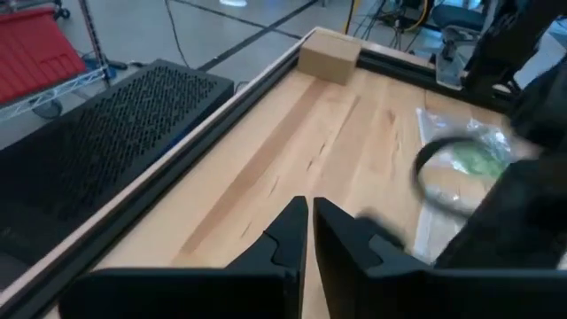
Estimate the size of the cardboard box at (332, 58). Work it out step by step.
Physical size ≈ 10.8 cm
Opposite edges: (300, 48), (354, 65)
Apparent size = √((354 - 300)² + (65 - 48)²) = 57 px
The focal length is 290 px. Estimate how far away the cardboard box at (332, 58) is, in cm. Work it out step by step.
Distance = focal length × physical size / apparent size = 290 × 10.8 / 57 = 54.9 cm
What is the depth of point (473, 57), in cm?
57.0
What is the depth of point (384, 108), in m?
0.53
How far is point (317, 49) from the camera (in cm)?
55.2
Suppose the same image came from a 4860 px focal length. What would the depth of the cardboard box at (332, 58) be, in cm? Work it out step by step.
Distance = focal length × physical size / apparent size = 4860 × 10.8 / 57 = 920.8 cm
